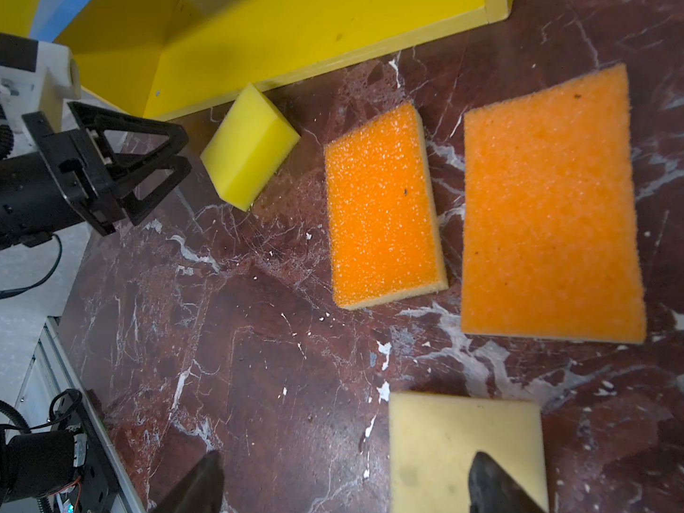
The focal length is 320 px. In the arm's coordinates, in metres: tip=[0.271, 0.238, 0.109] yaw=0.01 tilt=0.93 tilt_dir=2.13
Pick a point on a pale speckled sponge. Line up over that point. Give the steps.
Pale speckled sponge: pixel (440, 427)
Spot straight below the gripper: (429, 432)
Offset right in the picture ≈ 0.005 m
Offset up in the picture ≈ 0.003 m
Picture right, in the arm's axes = (cos(yaw), sin(yaw)) = (cos(0.01), sin(0.01)) = (1.000, 0.010)
Picture up, in the arm's axes = (-sin(yaw), cos(yaw)) = (-0.010, 1.000)
Move = offset right * picture right + offset up * picture up = 0.005 * (1.000, 0.010) + 0.003 * (-0.010, 1.000) = (0.005, 0.003) m
New position = tip + move = (0.271, 0.238) + (0.005, 0.003) = (0.276, 0.241) m
Length of the move = sqrt(0.005^2 + 0.003^2) = 0.006 m
Lined up already (within 0.02 m)? 0.006 < 0.02, so yes
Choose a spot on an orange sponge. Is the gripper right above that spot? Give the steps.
Orange sponge: pixel (553, 282)
Spot straight below the gripper: (429, 432)
Offset right in the picture ≈ 0.062 m
Offset up in the picture ≈ 0.061 m
Picture right, in the arm's axes = (cos(yaw), sin(yaw)) = (cos(0.01), sin(0.01)) = (1.000, 0.010)
Picture up, in the arm's axes = (-sin(yaw), cos(yaw)) = (-0.010, 1.000)
Move = offset right * picture right + offset up * picture up = 0.062 * (1.000, 0.010) + 0.061 * (-0.010, 1.000) = (0.061, 0.062) m
New position = tip + move = (0.271, 0.238) + (0.061, 0.062) = (0.332, 0.300) m
Length of the move = sqrt(0.061^2 + 0.062^2) = 0.087 m
Lined up (within 0.02 m)? 0.087 >= 0.02, so no
